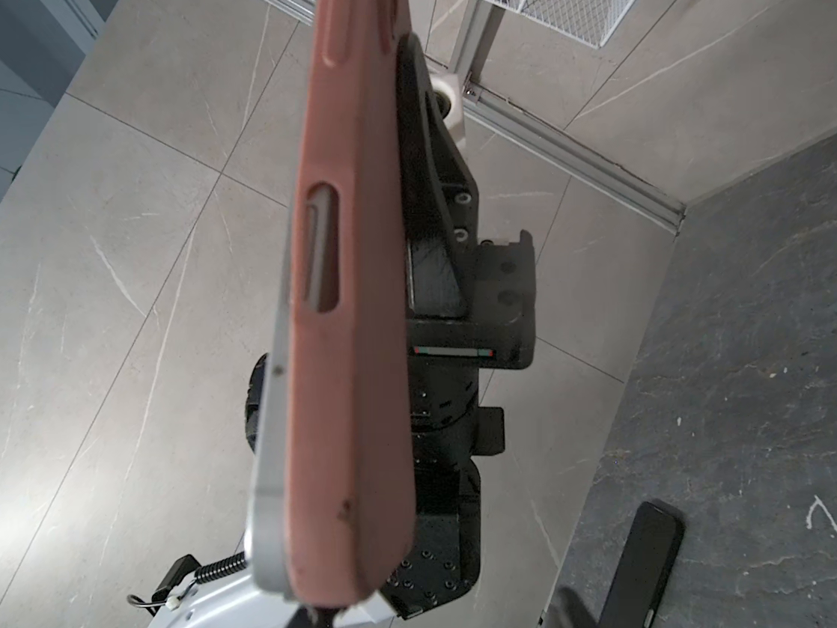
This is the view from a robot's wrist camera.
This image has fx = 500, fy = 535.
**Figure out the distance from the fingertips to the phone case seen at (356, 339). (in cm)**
5.2

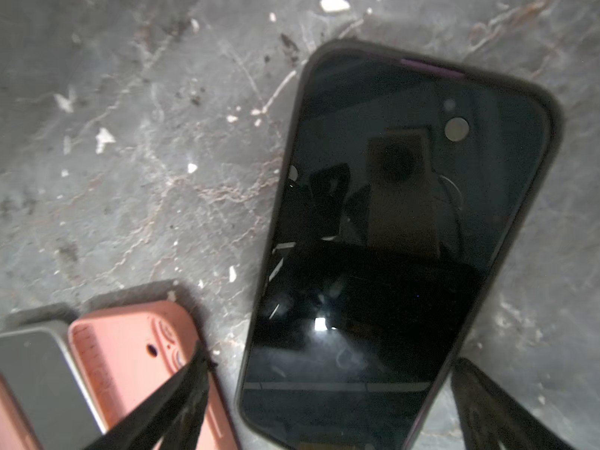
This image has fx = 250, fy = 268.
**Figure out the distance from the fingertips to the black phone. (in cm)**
5.4

